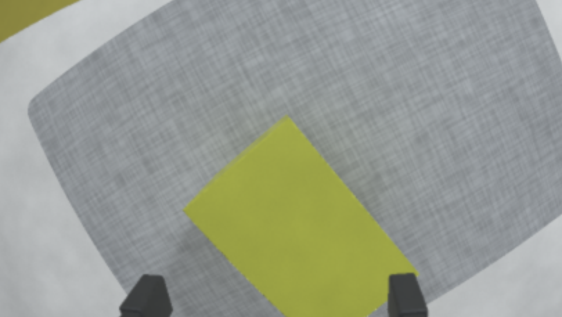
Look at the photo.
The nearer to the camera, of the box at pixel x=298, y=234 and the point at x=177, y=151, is the box at pixel x=298, y=234.
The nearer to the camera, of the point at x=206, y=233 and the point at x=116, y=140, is the point at x=206, y=233.
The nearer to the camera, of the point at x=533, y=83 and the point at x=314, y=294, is the point at x=314, y=294.
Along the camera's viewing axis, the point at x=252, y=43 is 8.9 inches out.
